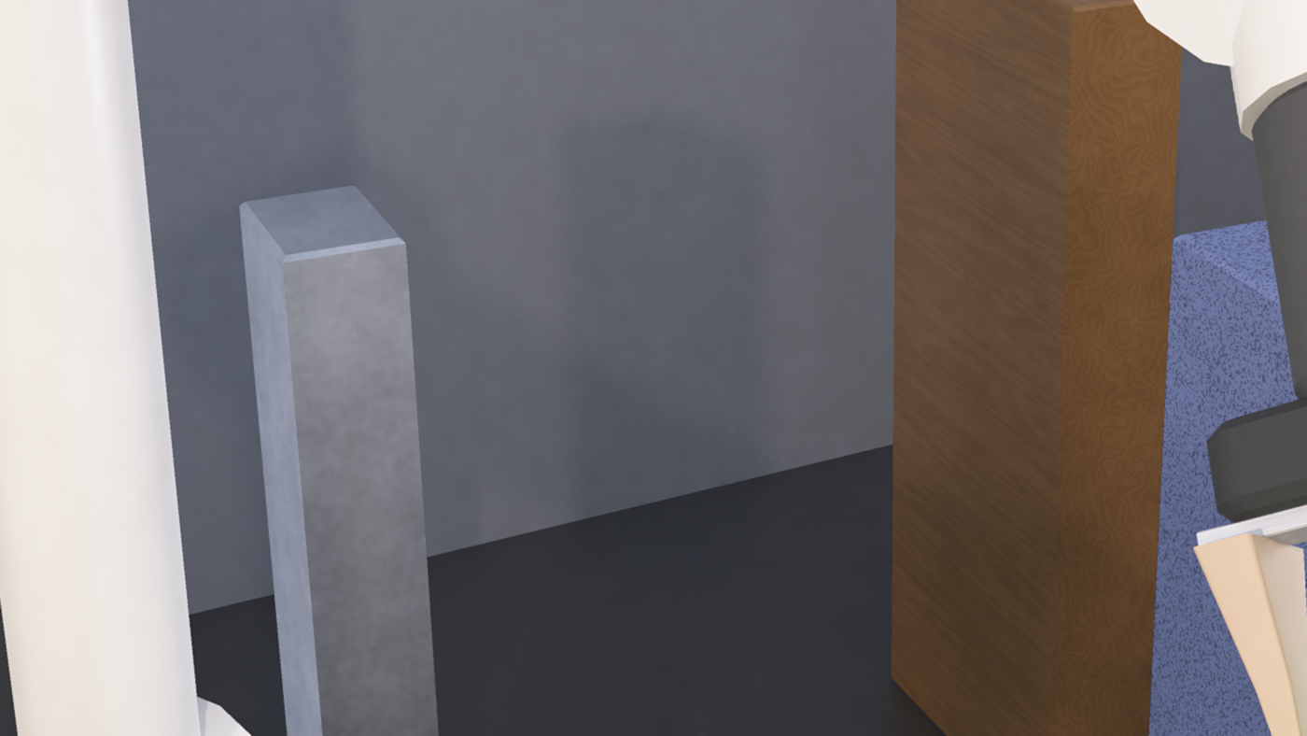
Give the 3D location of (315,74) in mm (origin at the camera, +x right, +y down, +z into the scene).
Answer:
(-412, -358, 3426)

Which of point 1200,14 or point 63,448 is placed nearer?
point 1200,14

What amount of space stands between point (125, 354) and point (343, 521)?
1.142 m

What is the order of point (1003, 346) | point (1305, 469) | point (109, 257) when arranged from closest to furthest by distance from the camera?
1. point (1305, 469)
2. point (109, 257)
3. point (1003, 346)

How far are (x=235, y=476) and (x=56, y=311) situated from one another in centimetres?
263.0

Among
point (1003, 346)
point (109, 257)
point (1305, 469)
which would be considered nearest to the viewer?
point (1305, 469)

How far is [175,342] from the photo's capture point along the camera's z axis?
3466 mm

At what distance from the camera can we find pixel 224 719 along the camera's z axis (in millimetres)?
1096

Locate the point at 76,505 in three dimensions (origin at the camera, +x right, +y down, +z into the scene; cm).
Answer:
(-20.4, 4.9, 99.3)

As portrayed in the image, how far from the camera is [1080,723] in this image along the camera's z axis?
302.5 cm

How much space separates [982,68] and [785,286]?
980 millimetres

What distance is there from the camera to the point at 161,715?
1039 mm

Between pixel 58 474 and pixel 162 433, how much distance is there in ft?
0.140

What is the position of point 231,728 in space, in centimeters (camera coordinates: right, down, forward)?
(-16.4, 14.0, 109.3)

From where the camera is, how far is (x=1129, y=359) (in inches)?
113.11

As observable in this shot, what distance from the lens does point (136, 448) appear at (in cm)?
99.8

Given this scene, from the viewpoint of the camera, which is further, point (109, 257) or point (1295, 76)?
point (109, 257)

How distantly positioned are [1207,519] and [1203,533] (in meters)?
1.319

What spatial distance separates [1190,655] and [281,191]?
5.449ft

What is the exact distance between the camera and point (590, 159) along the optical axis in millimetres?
3639

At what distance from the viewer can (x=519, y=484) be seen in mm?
3763

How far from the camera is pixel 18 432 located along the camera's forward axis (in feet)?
3.228
